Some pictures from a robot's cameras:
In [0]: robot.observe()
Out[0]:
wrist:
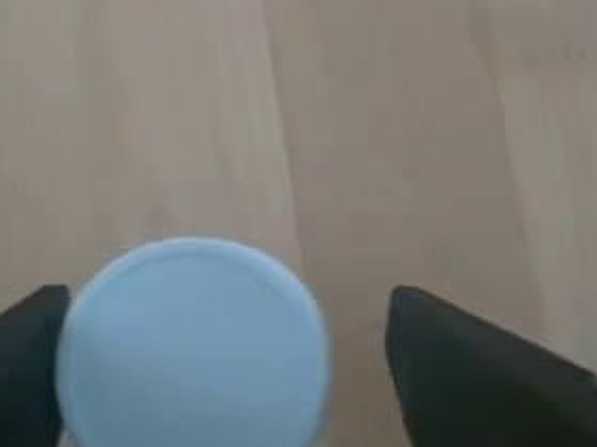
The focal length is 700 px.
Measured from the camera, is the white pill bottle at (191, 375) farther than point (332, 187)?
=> No
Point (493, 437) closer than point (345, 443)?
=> Yes
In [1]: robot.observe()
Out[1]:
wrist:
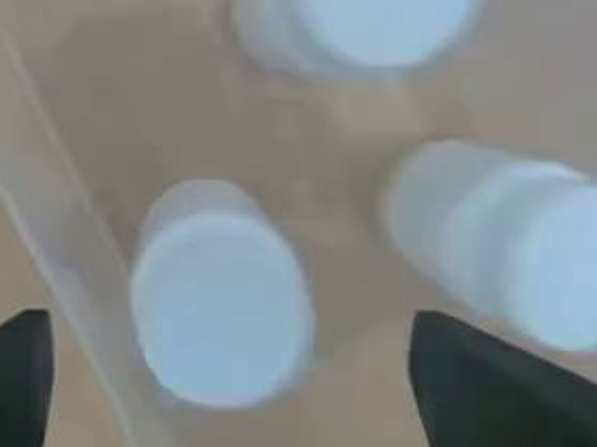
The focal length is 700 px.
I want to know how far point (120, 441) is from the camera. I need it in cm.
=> 23.0 cm
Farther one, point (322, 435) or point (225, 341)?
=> Point (322, 435)
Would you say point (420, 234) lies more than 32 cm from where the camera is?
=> No
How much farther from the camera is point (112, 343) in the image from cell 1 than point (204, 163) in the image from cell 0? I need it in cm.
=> 5.9 cm
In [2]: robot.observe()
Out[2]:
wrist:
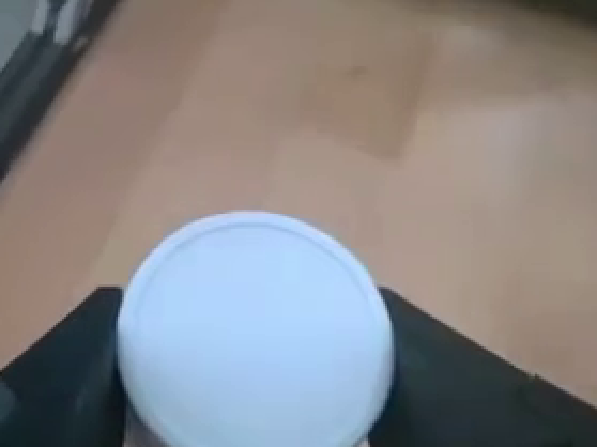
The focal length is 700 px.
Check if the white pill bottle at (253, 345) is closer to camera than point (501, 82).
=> Yes
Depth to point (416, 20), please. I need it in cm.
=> 31.4 cm
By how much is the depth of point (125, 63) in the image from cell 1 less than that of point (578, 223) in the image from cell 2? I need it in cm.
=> 7.9 cm
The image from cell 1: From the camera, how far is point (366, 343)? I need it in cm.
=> 23.7 cm
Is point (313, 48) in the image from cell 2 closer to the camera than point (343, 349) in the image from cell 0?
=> No
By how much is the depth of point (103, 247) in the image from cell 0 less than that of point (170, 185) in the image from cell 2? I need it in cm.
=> 10.1 cm
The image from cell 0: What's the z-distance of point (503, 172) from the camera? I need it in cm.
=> 16.3 cm
